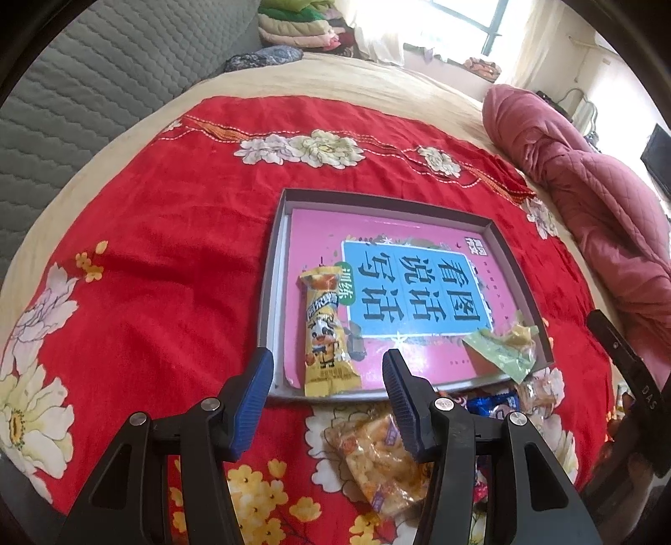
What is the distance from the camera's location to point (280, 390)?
182mm

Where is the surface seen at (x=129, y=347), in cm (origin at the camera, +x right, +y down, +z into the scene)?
(-17.1, 5.1, 16.8)

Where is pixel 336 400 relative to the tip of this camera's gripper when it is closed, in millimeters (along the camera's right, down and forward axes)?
(4, 41, 33)

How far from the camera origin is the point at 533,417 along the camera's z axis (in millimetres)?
178

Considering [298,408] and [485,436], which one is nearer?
[485,436]

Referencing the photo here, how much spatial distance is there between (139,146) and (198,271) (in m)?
0.371

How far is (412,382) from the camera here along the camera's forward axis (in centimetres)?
9.0

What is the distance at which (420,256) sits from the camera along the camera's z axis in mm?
291

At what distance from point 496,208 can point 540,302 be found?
0.620ft

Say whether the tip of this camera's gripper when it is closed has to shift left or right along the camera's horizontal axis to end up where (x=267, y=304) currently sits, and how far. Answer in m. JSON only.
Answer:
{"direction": "left", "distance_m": 0.051}

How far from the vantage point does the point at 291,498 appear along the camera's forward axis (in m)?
0.137

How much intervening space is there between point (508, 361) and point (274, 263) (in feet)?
0.806

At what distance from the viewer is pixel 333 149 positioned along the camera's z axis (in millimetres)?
389

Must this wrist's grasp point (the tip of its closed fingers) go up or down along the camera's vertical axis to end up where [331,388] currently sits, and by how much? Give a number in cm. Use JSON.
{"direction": "down", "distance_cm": 3.7}

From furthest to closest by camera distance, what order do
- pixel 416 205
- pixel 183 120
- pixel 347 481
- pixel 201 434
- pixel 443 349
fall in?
pixel 183 120 → pixel 416 205 → pixel 443 349 → pixel 347 481 → pixel 201 434

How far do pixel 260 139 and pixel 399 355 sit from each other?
0.421 metres

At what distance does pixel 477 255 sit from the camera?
1.024ft

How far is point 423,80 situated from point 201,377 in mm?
1676

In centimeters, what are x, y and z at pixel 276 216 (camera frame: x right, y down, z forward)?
(-5.4, -7.1, 25.1)

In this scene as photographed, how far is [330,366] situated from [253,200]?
0.217 m

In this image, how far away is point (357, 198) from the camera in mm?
298

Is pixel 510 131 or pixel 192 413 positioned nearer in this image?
pixel 192 413

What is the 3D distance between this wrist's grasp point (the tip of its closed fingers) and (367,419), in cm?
7.9

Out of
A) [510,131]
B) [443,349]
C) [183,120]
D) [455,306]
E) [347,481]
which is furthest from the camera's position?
[510,131]

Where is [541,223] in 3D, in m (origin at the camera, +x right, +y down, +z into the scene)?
(0.467, -0.142, 0.417)

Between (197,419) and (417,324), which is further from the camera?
(417,324)

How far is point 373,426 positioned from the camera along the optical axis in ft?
0.531
